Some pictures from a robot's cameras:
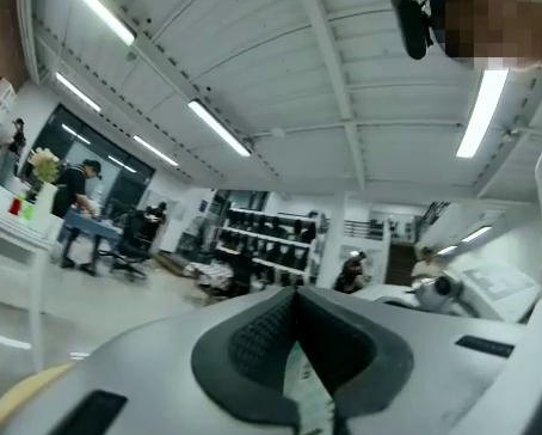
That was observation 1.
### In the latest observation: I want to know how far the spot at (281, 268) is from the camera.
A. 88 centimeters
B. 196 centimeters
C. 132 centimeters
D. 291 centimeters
D

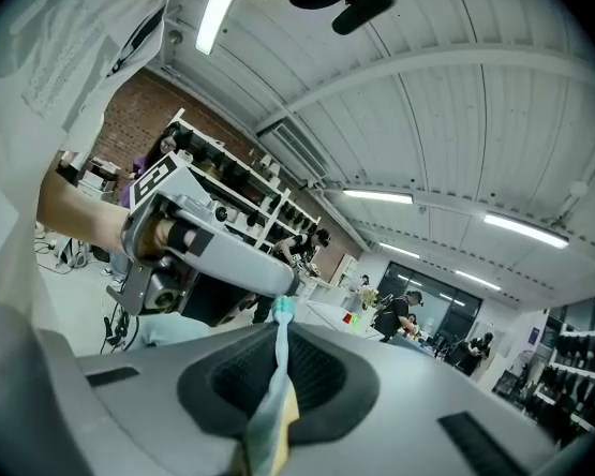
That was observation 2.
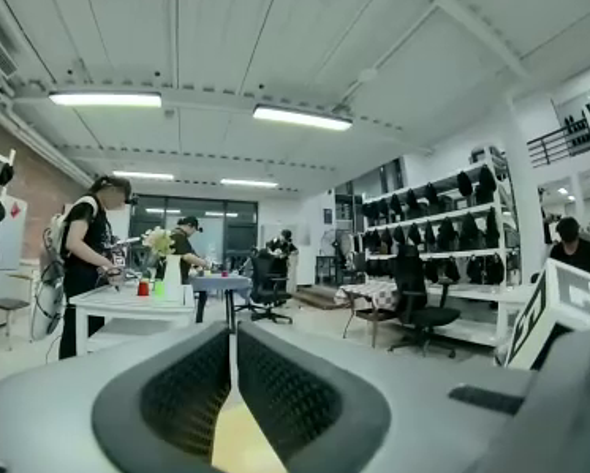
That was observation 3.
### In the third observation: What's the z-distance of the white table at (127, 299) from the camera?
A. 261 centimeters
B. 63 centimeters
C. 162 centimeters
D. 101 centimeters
D

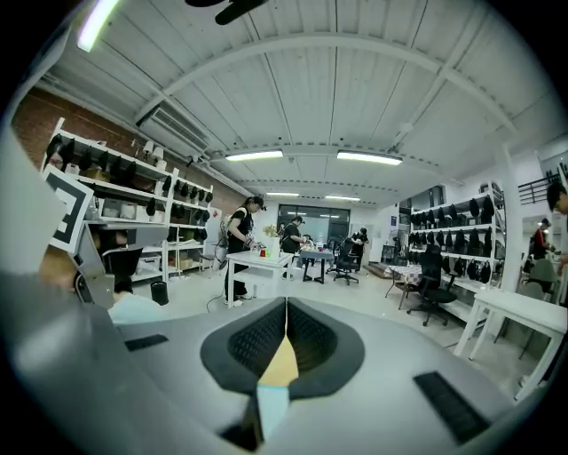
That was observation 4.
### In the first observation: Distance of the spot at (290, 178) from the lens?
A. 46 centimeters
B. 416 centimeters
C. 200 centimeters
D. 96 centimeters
B

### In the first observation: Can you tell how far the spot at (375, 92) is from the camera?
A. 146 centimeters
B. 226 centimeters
A

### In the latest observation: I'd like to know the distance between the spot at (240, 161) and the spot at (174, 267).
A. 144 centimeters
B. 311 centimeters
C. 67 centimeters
B

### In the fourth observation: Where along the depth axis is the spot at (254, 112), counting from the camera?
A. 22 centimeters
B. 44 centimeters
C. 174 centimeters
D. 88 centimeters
C

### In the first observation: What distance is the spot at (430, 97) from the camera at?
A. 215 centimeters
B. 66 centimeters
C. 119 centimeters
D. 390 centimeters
C

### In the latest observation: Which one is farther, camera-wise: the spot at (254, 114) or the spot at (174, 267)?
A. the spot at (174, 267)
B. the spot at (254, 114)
A

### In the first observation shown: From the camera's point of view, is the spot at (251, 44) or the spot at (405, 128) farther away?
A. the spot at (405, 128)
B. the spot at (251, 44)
A

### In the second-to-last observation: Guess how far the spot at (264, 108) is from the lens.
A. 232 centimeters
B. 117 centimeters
A

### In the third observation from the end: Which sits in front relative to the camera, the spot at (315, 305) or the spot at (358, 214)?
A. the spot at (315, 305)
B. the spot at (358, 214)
A

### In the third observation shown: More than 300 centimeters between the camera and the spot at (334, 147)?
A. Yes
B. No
A

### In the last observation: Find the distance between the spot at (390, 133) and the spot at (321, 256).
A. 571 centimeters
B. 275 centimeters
B

